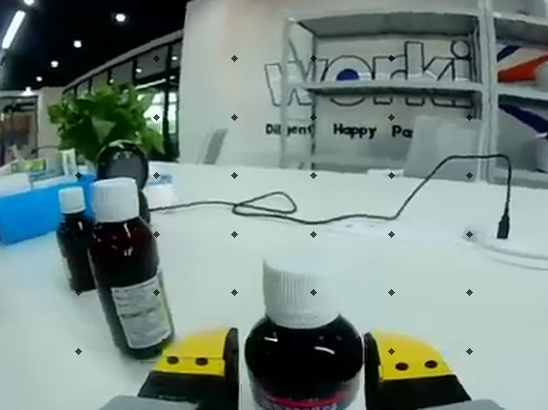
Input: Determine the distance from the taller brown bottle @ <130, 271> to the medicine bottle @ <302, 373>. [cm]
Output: About 12.0 centimetres.
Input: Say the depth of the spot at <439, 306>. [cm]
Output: About 21.8 centimetres.
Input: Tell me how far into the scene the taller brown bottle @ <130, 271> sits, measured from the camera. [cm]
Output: About 16.0 centimetres.
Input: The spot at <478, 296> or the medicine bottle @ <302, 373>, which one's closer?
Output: The medicine bottle @ <302, 373>.
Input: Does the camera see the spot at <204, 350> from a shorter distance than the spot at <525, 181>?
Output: Yes.
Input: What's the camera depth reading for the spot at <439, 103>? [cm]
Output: About 212.0 centimetres.
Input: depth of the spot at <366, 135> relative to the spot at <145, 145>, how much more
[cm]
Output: About 167.6 centimetres.
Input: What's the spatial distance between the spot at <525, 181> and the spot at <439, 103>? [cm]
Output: About 99.6 centimetres.
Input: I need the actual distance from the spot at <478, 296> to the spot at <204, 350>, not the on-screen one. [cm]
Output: About 24.9 centimetres.
